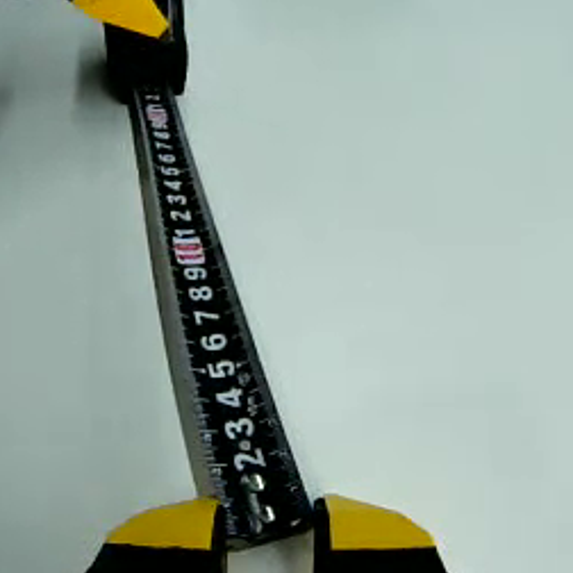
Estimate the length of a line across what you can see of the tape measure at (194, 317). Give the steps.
True size: about 2.6 cm
Edges: (164, 328), (239, 303)
Apparent size = sqrt((239 - 164)^2 + (328 - 303)^2) = 79 px
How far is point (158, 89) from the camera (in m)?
0.25
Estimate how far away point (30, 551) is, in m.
0.11
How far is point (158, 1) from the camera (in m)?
0.23
